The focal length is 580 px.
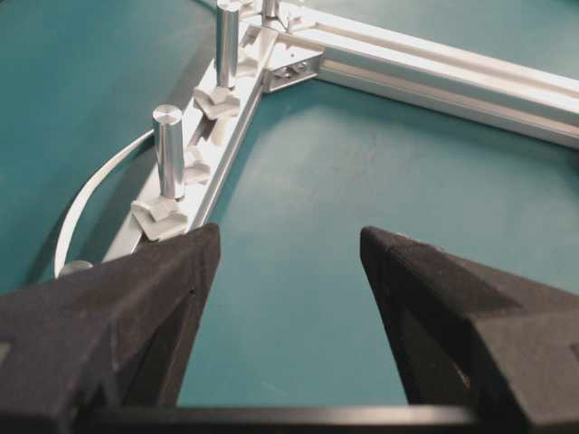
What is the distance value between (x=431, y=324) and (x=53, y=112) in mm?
288

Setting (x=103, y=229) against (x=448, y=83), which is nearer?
(x=103, y=229)

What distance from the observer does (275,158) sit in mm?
334

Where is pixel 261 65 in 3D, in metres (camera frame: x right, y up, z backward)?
(-0.010, 0.086, -0.334)

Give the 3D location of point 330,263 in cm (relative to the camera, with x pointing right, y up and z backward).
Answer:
(2.6, -2.6, -29.8)

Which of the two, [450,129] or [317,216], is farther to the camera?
[450,129]

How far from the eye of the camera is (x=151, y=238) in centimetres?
25.6

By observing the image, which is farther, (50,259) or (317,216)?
(317,216)

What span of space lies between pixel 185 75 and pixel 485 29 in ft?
0.757

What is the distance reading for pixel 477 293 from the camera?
0.334 ft

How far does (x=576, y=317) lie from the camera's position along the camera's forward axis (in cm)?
9.1

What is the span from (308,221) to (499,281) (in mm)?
205

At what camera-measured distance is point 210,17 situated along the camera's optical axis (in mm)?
399

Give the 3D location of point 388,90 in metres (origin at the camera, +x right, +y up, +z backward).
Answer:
(0.069, 0.078, -0.366)

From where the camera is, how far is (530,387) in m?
0.079

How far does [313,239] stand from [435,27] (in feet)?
0.708

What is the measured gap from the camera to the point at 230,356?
0.862 ft

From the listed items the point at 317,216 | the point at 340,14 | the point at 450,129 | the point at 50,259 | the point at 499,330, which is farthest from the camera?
the point at 340,14

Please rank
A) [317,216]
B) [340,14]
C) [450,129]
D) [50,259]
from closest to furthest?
[50,259] < [317,216] < [450,129] < [340,14]

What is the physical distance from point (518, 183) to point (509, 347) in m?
0.281

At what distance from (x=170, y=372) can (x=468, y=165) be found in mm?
264

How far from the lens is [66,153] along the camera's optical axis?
1.040 ft

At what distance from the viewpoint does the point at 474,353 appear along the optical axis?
0.089m
